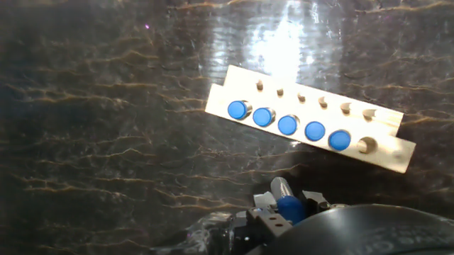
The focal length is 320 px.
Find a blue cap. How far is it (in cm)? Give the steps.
Location: (314, 131)
Endpoints: (307, 138), (321, 124)
Size in pixels = sqrt((321 - 307)**2 + (138 - 124)**2) = 20 px
True size ~ 2.1 cm
Depth = focal length * true size / size in pixels = 320 * 2.1 / 20 = 33.6 cm
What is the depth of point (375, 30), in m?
0.42
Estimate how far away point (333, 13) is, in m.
0.43
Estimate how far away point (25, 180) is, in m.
0.54
